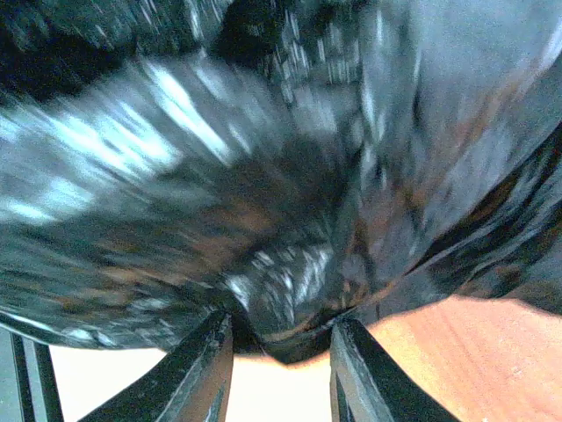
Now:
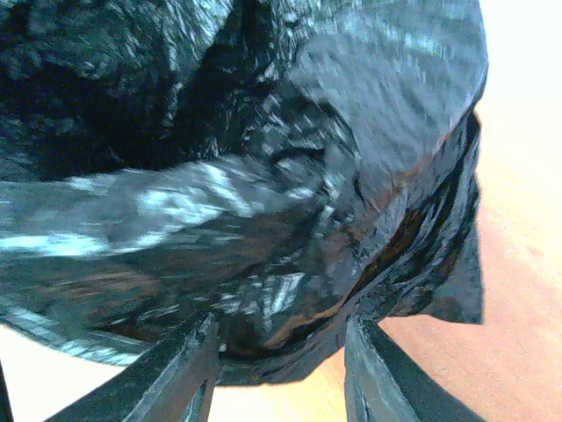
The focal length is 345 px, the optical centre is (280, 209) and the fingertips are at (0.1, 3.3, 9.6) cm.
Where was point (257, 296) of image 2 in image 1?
[274, 283]
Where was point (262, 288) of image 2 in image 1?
[278, 274]
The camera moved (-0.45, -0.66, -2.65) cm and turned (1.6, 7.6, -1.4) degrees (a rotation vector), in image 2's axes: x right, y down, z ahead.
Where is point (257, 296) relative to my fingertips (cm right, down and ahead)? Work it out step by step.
Same point in image 1: (274, 283)
Lens distortion: small
Corrected for the turn = (274, 283) rotated by (-1.6, -7.6, 1.4) degrees = (226, 293)
Shift in x = 226 - 257 = -31 px
Pixels from centre = 226 - 280 = -54 px
Depth = (focal length × move right - pixels from centre × move ahead) / shift = (345 × (-0.45) - (-54) × (-2.65)) / (-31) = (-155.25 - 143.1) / (-31) = -298.35 / (-31) = 9.6 cm
Right of the camera = (x - centre x) × depth / focal length = (257 - 280) × 9.6 / 345 = -0.6 cm
Down from the camera = (y - centre y) × depth / focal length = (296 - 209) × 9.6 / 345 = 2.4 cm
From the fingertips = (right, down, depth) - fingertips = (-0.6, 2.4, 9.6) - (0.1, 3.3, 9.6) = (-0.7, -0.9, 0.0) cm
Between the fingers? yes
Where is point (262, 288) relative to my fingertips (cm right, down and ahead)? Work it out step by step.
Same point in image 1: (278, 274)
Lens distortion: small
Corrected for the turn = (278, 274) rotated by (-1.6, -7.6, 1.4) degrees = (230, 284)
Shift in x = 230 - 262 = -32 px
Pixels from centre = 230 - 280 = -50 px
Depth = (focal length × move right - pixels from centre × move ahead) / shift = (345 × (-0.45) - (-50) × (-2.65)) / (-32) = (-155.25 - 132.5) / (-32) = -287.75 / (-32) = 9.0 cm
Right of the camera = (x - centre x) × depth / focal length = (262 - 280) × 9.0 / 345 = -0.5 cm
Down from the camera = (y - centre y) × depth / focal length = (288 - 209) × 9.0 / 345 = 2.1 cm
From the fingertips = (right, down, depth) - fingertips = (-0.5, 2.1, 9.0) - (0.1, 3.3, 9.6) = (-0.6, -1.2, -0.6) cm
Between the fingers? maybe
